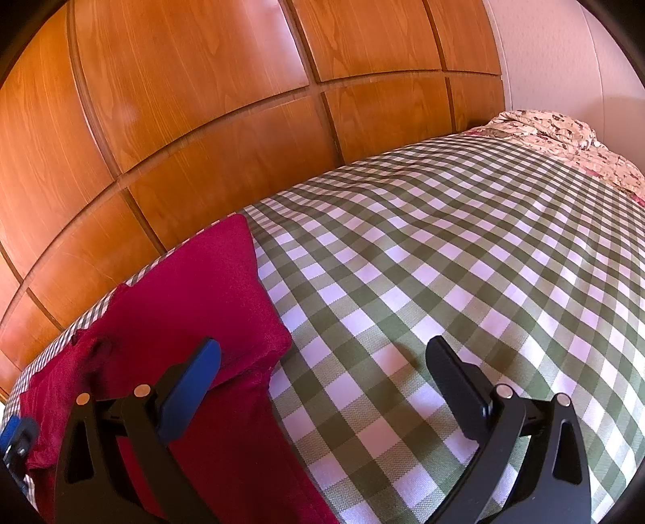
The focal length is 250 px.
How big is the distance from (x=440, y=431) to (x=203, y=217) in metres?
0.484

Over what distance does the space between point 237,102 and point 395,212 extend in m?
0.349

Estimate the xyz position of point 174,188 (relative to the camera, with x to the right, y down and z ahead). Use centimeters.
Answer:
(-27.5, -15.5, 38.2)

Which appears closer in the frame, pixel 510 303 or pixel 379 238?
pixel 510 303

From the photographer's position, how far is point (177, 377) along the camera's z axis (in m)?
0.078

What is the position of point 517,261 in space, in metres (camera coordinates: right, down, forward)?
(0.151, -0.009, 0.151)

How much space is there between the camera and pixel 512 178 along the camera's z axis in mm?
242

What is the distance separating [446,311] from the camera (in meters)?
0.144

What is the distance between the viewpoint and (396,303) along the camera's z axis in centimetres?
16.2

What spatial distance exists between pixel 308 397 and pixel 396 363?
0.174 feet

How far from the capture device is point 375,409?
0.373 ft

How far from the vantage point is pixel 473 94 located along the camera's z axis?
0.528m

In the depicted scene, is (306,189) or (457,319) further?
(306,189)

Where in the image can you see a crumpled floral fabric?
(564,137)

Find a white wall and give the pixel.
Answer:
(564, 61)

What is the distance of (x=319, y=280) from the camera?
0.658 ft

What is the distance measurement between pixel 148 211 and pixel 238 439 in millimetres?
441

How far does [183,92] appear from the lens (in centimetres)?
29.6

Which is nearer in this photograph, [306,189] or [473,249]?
[473,249]

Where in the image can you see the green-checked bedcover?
[464, 258]
